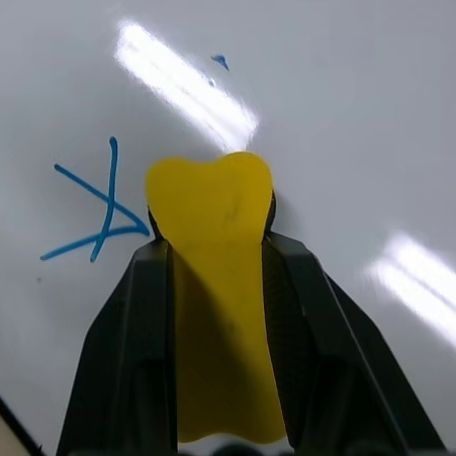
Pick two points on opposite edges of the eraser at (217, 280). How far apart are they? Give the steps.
Physical span ≈ 6.3 cm
Edges: (207, 162), (232, 433)
Apparent span = √((232 - 207)² + (433 - 162)²) = 272 px
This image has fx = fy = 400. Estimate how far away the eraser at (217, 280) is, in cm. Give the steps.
Distance = focal length × physical span / apparent span = 400 × 6.3 / 272 = 9.3 cm
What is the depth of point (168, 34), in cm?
13.3
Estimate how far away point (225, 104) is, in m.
0.127
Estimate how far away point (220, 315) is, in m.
0.092
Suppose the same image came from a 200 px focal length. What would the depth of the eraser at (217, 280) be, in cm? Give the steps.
Distance = focal length × physical span / apparent span = 200 × 6.3 / 272 = 4.6 cm
